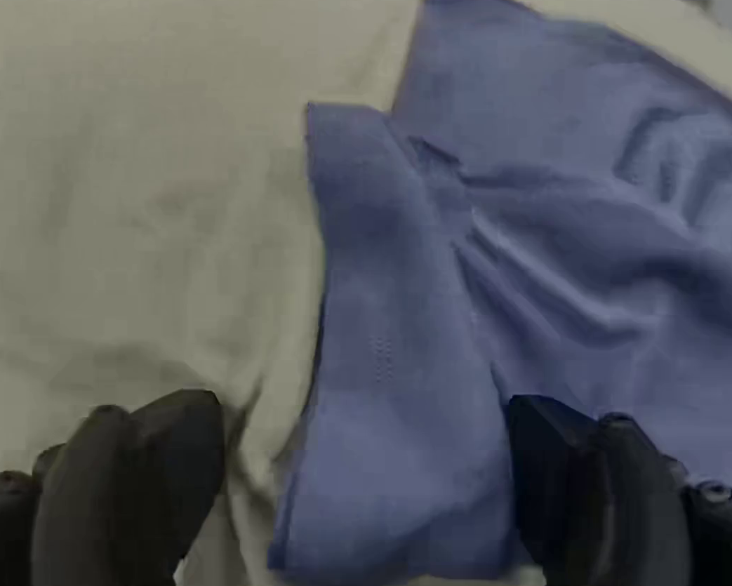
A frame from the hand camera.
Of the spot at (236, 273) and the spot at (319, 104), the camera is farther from the spot at (319, 104).
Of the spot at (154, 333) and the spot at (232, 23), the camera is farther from the spot at (232, 23).
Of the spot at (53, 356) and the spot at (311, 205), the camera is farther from the spot at (311, 205).
